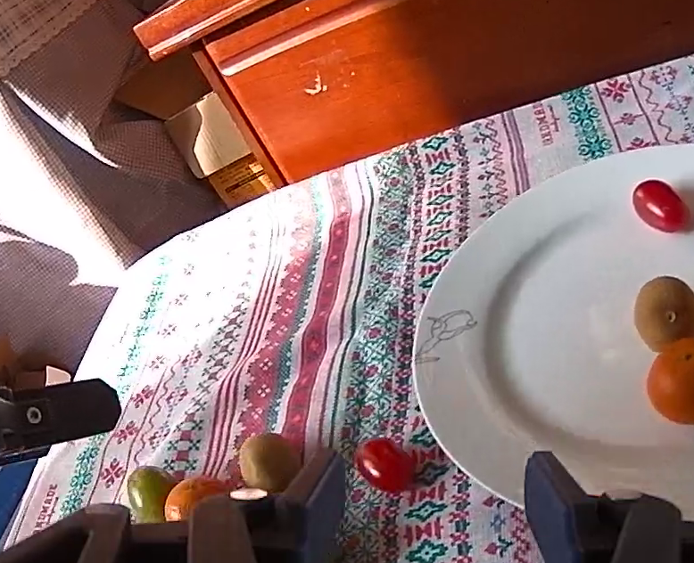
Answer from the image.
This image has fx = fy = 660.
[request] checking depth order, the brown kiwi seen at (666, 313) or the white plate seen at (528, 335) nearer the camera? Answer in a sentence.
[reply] Looking at the brown kiwi seen at (666, 313) and the white plate seen at (528, 335), the camera sits closer to the brown kiwi.
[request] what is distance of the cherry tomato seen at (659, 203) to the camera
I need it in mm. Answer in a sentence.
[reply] The distance between the lens and the cherry tomato seen at (659, 203) is 269 millimeters.
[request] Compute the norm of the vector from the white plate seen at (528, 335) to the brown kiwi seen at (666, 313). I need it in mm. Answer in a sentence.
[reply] A straight line from the white plate seen at (528, 335) to the brown kiwi seen at (666, 313) would be 67 millimeters long.
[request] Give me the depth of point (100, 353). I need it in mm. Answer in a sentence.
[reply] As far as I can tell, point (100, 353) is 455 millimeters from the camera.
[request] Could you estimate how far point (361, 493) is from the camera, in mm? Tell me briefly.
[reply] From the lens, point (361, 493) is about 262 millimeters away.
